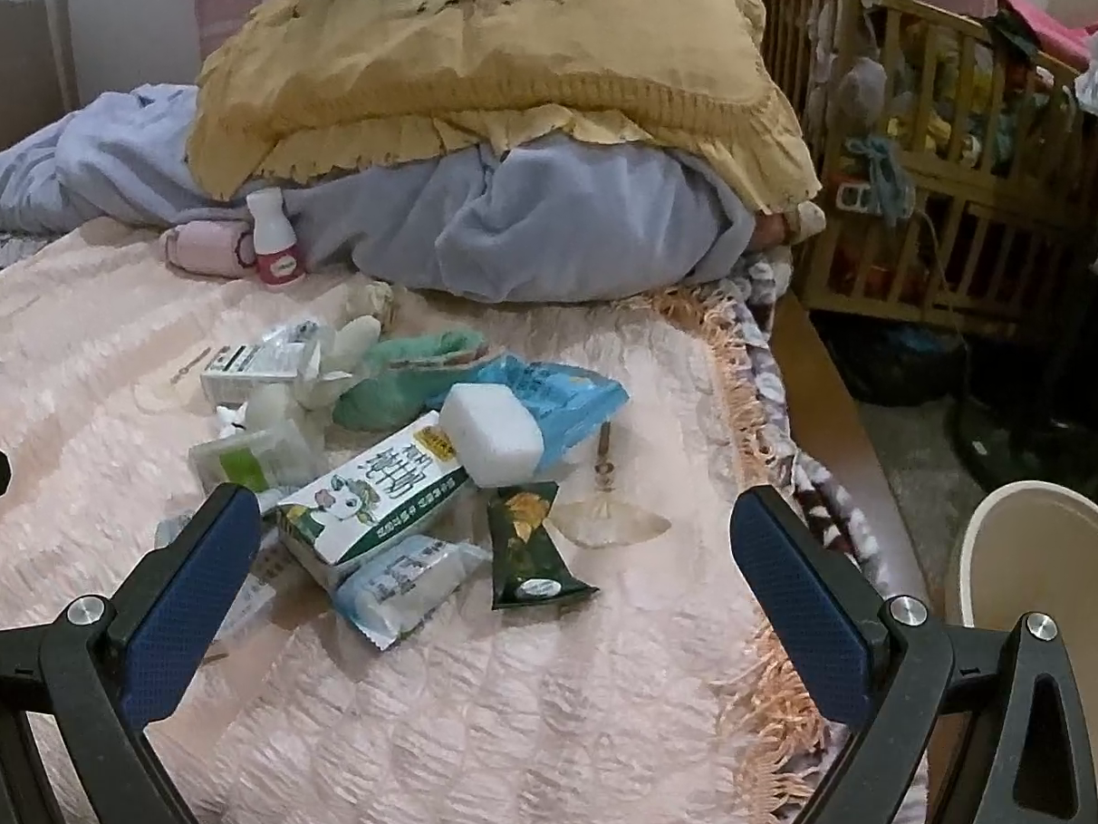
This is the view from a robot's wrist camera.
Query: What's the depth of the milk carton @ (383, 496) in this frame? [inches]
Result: Approximately 10.9 in.
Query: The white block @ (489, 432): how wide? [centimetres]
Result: Best guess: 4.7 cm.
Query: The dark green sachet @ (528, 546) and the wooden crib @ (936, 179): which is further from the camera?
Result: The wooden crib sits farther back.
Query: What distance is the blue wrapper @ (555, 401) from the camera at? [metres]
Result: Its depth is about 0.334 m.
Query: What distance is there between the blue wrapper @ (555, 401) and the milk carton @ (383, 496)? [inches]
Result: Looks like 4.7 in.
